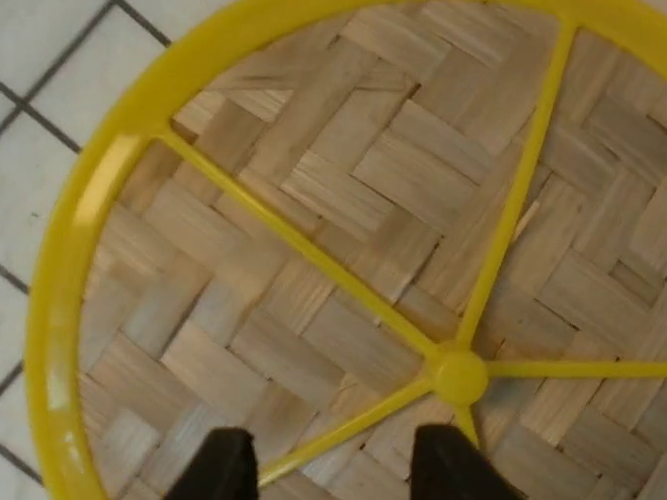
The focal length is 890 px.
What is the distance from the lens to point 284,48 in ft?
0.767

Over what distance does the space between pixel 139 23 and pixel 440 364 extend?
12.3cm

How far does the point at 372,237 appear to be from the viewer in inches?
9.05

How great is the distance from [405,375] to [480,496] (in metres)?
0.141

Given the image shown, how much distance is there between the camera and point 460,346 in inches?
9.11

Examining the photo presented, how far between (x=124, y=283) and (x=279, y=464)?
0.063 meters

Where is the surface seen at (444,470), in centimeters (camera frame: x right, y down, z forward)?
(1.2, 2.5, 10.0)

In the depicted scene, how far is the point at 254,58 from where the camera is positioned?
0.233 meters

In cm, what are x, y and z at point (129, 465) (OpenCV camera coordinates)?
(-5.4, 5.7, 23.6)

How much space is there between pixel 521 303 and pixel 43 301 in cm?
12.5

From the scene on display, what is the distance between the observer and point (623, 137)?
0.241 meters

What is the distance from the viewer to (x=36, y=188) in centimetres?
24.5

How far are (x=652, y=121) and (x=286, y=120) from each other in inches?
3.86

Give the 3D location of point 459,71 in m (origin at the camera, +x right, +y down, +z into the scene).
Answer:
(0.033, -0.046, 0.235)

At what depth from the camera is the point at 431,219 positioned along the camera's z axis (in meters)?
0.231

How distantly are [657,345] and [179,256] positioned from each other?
0.427 feet

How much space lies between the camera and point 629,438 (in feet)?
0.800

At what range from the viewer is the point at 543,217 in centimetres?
23.7
